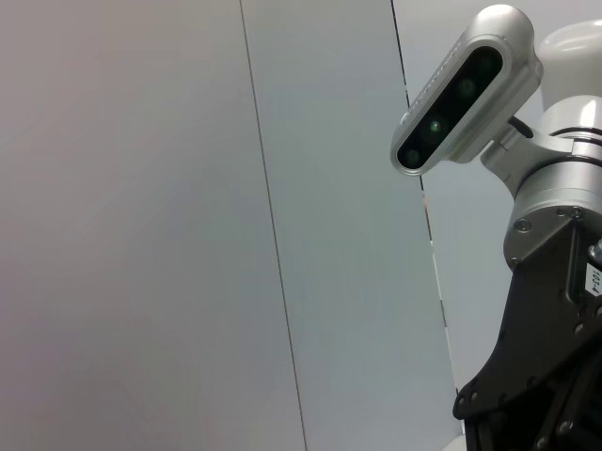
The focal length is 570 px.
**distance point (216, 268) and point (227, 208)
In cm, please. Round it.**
7

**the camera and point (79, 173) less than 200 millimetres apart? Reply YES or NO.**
NO

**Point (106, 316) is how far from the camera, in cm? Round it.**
51

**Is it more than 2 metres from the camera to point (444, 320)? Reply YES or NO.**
NO

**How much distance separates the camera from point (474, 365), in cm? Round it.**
94

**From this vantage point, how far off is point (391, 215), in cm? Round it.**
89

